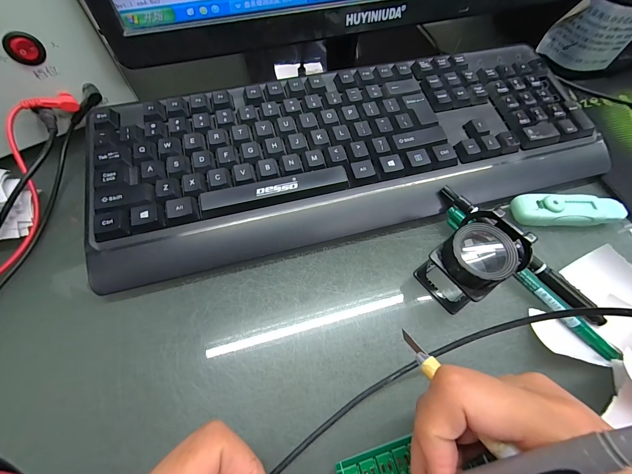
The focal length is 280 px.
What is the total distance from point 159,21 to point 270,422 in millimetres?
297

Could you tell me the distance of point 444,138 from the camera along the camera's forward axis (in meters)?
0.243

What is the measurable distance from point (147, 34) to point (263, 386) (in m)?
0.277

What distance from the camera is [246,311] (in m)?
0.201

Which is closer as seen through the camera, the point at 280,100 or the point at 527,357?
the point at 527,357

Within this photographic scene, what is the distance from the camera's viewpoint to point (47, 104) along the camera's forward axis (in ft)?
0.762

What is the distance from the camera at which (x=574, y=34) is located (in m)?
0.304

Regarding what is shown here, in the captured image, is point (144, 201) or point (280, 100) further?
point (280, 100)

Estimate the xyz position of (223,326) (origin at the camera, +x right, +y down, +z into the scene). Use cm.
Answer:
(-6.4, 6.2, 19.7)

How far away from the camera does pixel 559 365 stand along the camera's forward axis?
19.0 cm

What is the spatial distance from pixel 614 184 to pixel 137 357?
42.2cm

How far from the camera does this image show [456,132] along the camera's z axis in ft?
0.836

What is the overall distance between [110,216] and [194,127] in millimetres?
94

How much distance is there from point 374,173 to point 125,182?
0.189 metres

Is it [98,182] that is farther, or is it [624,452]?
[98,182]

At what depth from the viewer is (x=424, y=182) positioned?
0.235 metres

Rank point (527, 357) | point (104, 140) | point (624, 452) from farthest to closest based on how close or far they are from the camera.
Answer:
point (104, 140), point (527, 357), point (624, 452)

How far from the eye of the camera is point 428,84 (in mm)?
265

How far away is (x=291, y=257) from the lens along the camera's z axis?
0.728ft

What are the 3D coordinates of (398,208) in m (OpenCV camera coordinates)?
(0.067, -0.023, 0.230)

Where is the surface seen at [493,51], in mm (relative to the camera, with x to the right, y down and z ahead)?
(188, -196, 300)

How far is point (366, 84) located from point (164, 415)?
11.76 inches

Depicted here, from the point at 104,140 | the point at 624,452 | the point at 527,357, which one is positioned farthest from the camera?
the point at 104,140
